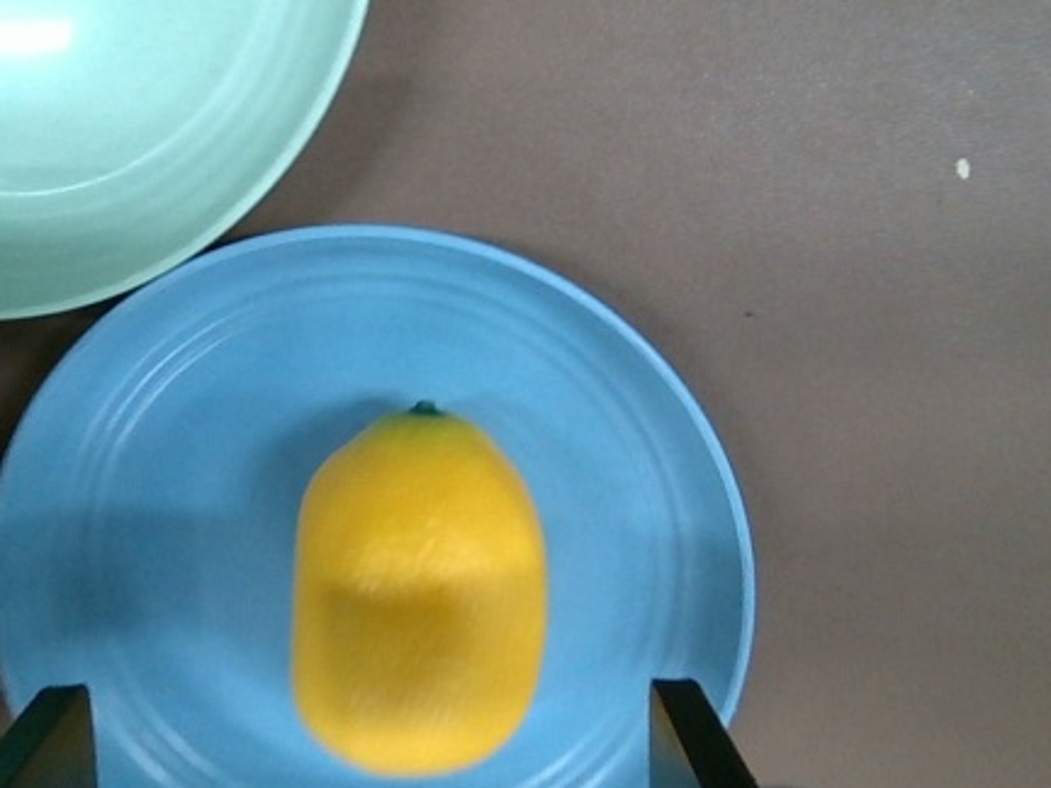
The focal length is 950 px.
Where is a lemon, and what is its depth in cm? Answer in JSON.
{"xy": [422, 592], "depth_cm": 20.8}
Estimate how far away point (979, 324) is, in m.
0.250
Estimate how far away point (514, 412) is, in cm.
24.9
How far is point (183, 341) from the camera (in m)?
0.244
